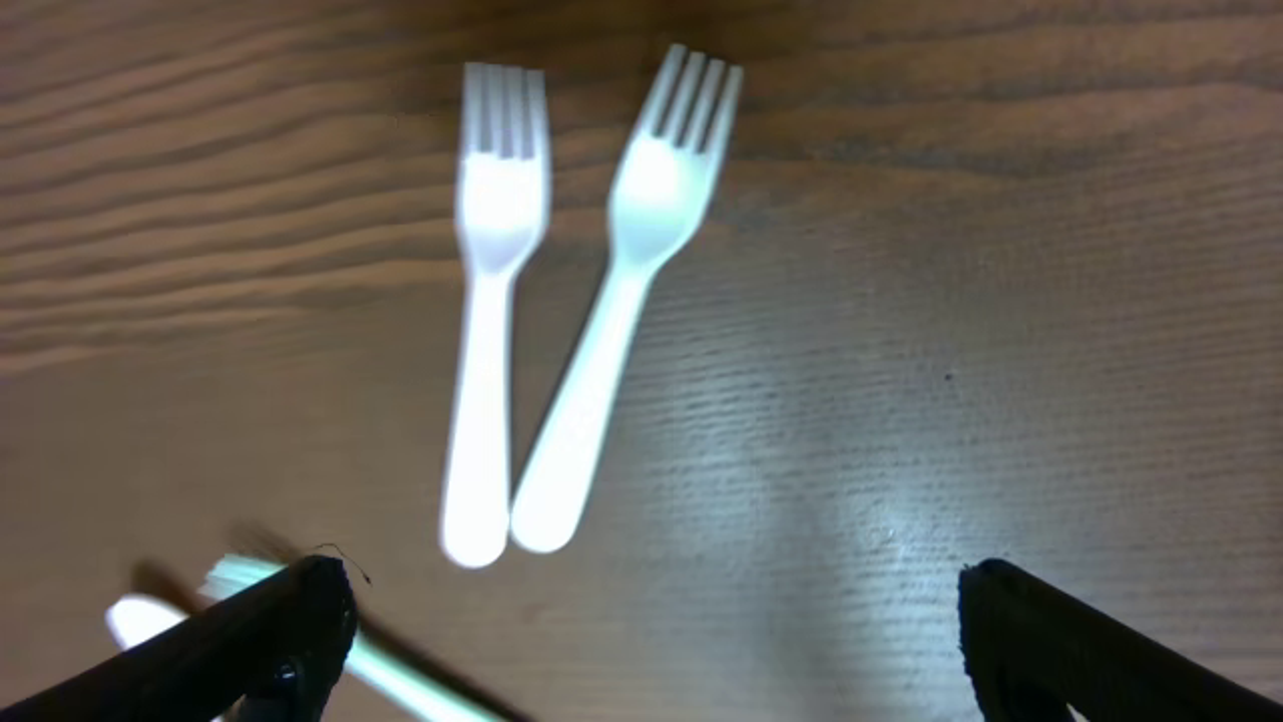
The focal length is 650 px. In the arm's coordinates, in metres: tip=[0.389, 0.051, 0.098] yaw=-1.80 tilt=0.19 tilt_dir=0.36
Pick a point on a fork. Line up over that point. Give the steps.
Fork: pixel (666, 177)
Where the gripper would land: (681, 365)
Offset right in the image ≈ -0.005 m
Offset up in the image ≈ 0.055 m
Image right, in the arm's axes = (cos(yaw), sin(yaw)) = (cos(-1.80), sin(-1.80)) = (-0.227, -0.974)
Image up, in the arm's axes = (-sin(yaw), cos(yaw)) = (0.974, -0.227)
Move = offset right × image right + offset up × image up = -0.005 × (-0.227, -0.974) + 0.055 × (0.974, -0.227) = (0.055, -0.008) m
New position = tip + move = (0.389, 0.051) + (0.055, -0.008) = (0.444, 0.043) m
Length of the move = √(0.055² + (-0.008)²) = 0.056 m
Lined up already (within 0.02 m)? 0.056 ≥ 0.02, so no
